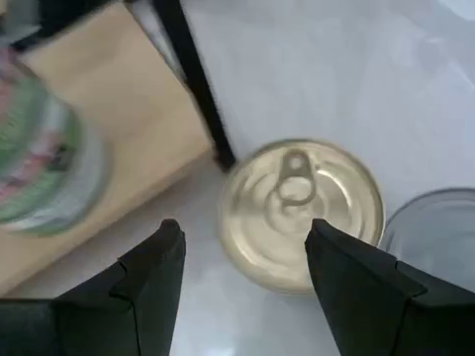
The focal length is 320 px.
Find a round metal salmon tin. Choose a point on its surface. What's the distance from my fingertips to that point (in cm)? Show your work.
Where the fingertips would meet: pixel (244, 237), depth ≈ 11.0 cm
Round metal salmon tin: pixel (301, 182), depth ≈ 16.2 cm
Forward = object depth - fingertip depth = 16.2 - 11.0 = 5.2 cm
Right of the fingertips ≈ 3.4 cm
Down from the fingertips ≈ -1.8 cm
Straight-line distance = √(forward² + right² + down²) = √(5.2² + 3.4² + (-1.8)²) = 6.5 cm
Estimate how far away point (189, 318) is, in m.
0.198
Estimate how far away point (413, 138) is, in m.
0.207
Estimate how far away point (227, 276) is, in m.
0.202
